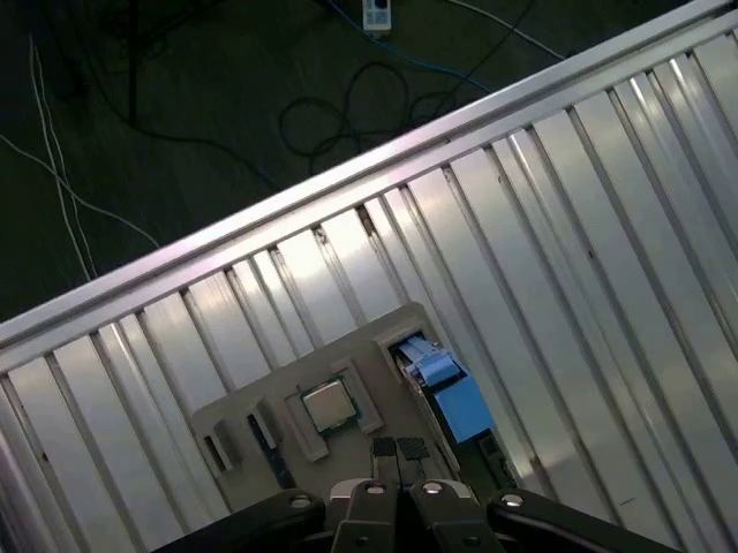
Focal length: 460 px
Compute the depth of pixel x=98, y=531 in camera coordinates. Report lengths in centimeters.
36.4
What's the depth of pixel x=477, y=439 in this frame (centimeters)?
22.2
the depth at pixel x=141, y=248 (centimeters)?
119.7
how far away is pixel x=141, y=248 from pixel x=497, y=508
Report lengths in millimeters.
1263
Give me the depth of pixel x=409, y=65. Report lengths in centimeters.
124.0
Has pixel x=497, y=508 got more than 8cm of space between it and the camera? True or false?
True.
